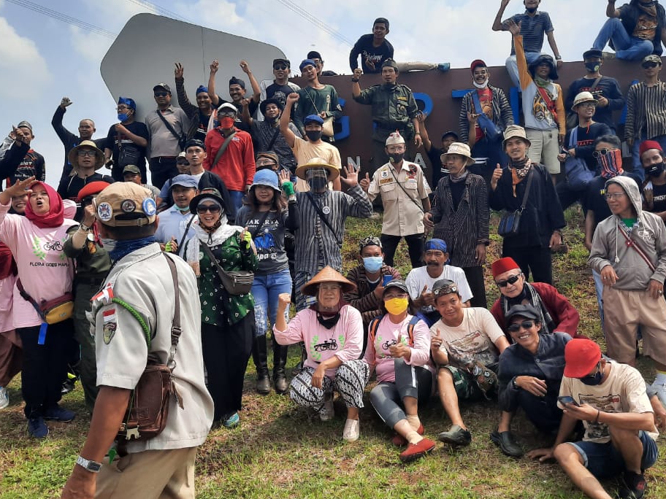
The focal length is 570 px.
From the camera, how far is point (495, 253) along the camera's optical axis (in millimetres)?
9466

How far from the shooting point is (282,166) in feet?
26.6

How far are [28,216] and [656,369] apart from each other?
611 cm

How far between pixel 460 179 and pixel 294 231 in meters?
2.06

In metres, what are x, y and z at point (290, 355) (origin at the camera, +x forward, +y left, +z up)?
(6.95, 0.51, -1.27)

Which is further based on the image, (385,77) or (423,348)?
(385,77)

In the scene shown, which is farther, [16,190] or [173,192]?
[173,192]

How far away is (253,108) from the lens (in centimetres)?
910

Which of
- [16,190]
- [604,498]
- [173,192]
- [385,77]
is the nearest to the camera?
[604,498]

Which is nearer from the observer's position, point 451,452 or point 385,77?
point 451,452

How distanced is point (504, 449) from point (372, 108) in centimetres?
592

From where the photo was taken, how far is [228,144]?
7.62 m

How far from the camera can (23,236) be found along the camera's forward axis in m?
4.83

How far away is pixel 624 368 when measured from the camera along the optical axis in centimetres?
406

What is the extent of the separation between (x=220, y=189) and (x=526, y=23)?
6.41 m

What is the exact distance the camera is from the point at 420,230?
705 cm

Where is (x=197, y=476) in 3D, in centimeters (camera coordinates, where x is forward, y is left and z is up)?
(443, 102, -172)

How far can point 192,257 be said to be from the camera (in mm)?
4959

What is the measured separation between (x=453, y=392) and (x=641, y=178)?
4137 mm

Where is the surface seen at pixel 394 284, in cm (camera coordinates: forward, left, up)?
(533, -57, -32)

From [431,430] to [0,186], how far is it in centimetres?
649

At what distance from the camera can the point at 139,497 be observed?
229 cm

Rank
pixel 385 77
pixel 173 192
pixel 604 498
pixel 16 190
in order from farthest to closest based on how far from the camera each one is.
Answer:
pixel 385 77, pixel 173 192, pixel 16 190, pixel 604 498
